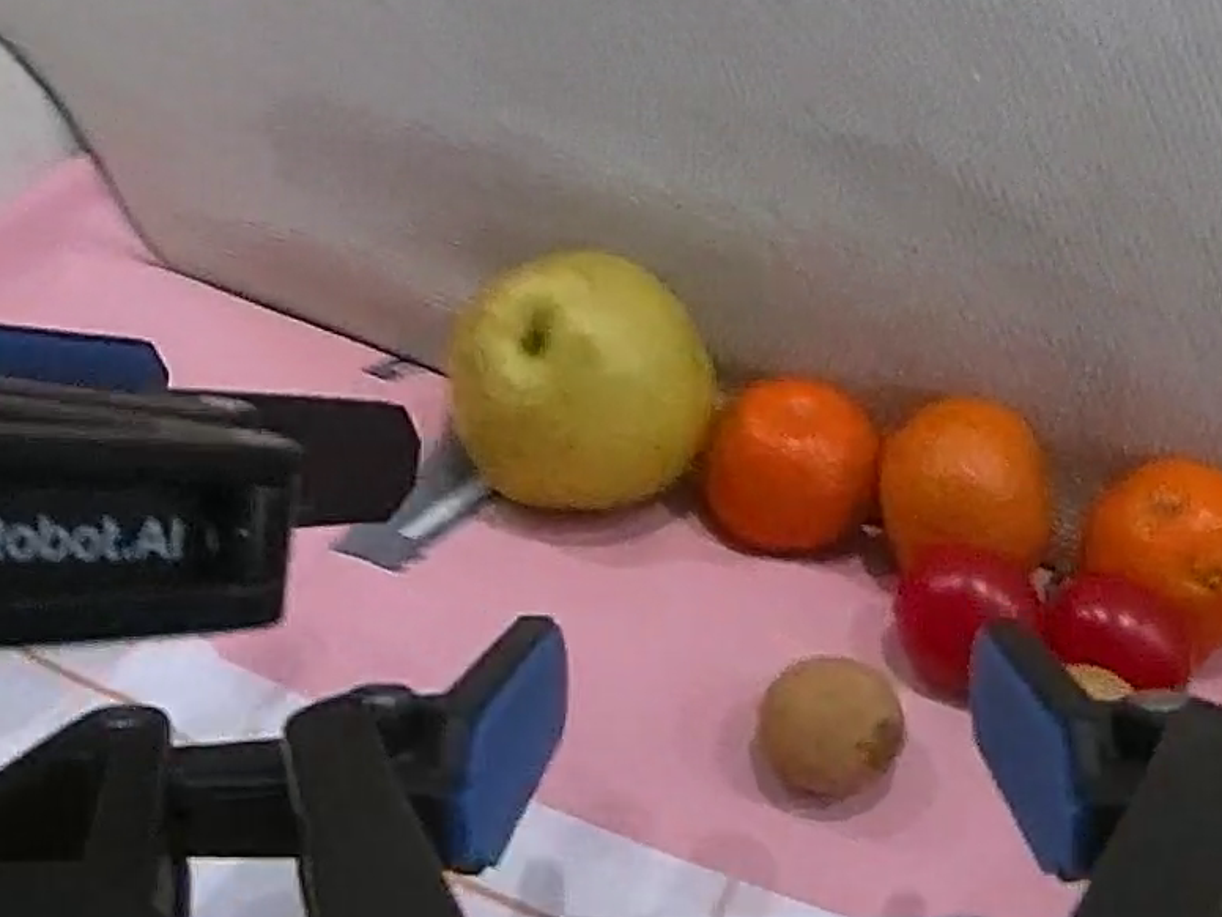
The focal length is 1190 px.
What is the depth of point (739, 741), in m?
0.213
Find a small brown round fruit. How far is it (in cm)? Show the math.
Location: (830, 728)
Endpoints: (756, 728), (904, 728)
Apparent span = 904 - 756 = 148 px
Real span ≈ 2.6 cm
Depth = focal length × real span / apparent span = 1190 × 2.6 / 148 = 20.9 cm
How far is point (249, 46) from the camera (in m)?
0.299
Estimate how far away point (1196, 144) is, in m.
0.235
